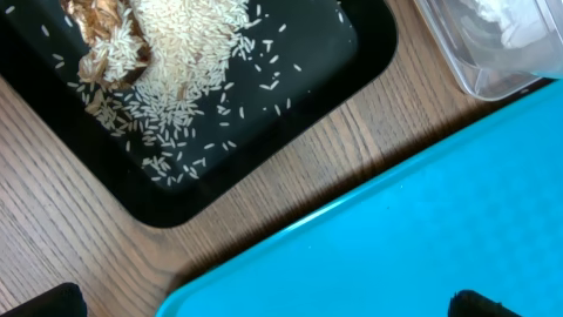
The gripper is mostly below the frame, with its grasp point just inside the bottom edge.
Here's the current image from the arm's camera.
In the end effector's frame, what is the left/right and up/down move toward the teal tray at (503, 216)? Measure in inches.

6.9 in right, 3.3 in down

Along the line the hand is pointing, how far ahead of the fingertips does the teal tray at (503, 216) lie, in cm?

approx. 16.8 cm

